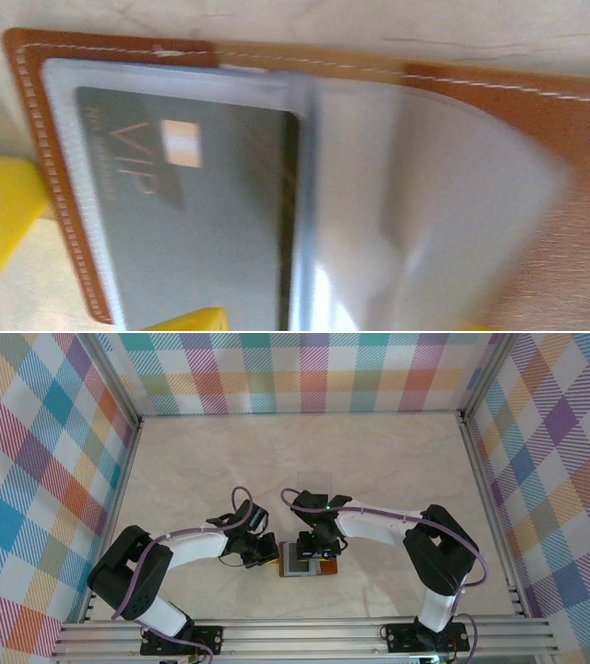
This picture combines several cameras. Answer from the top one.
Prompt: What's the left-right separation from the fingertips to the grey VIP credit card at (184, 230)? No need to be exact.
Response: Left by 3 centimeters

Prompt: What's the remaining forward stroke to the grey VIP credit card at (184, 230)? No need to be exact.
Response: Roughly 2 centimeters

